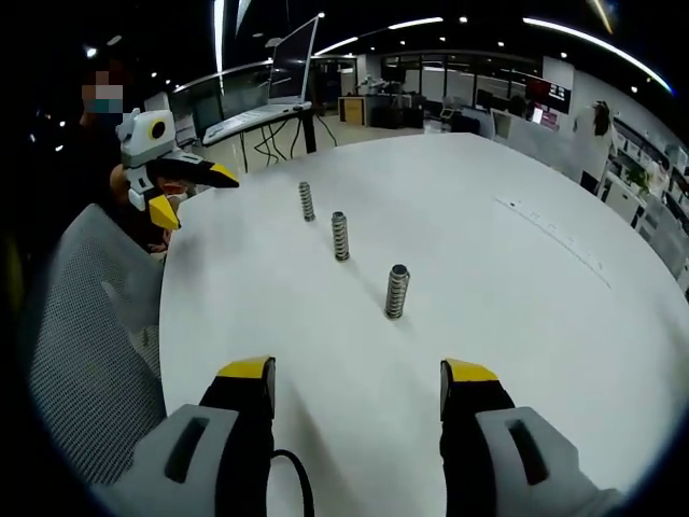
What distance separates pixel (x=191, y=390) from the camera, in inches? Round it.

6

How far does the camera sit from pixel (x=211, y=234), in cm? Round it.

32

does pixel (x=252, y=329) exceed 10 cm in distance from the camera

Yep

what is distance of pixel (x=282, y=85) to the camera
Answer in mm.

488

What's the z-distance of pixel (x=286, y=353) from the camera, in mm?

180

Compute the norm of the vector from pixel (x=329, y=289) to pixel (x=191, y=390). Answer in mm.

177

